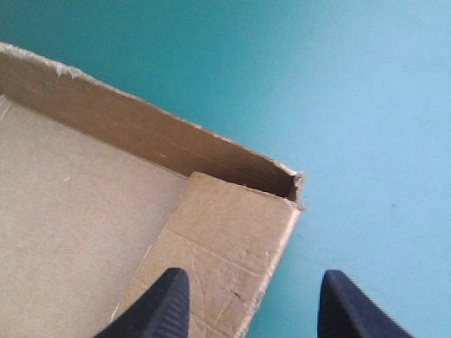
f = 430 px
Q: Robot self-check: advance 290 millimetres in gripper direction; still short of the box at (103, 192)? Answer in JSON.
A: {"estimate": false}
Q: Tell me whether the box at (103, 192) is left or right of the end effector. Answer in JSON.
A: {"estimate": "left"}
